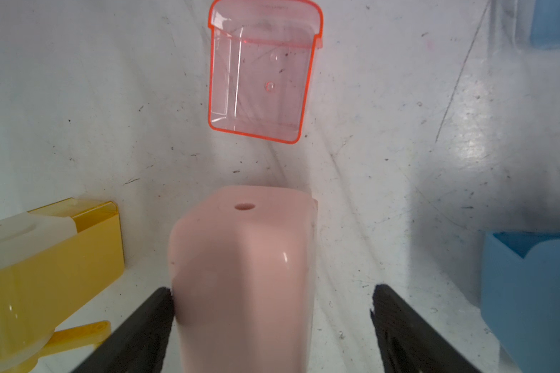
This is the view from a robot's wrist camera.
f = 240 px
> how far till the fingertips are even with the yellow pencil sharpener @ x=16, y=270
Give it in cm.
That'd be 2.8 centimeters.
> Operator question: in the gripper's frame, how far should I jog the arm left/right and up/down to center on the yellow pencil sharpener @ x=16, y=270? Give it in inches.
It's 5.2 inches to the left and 0.8 inches down.
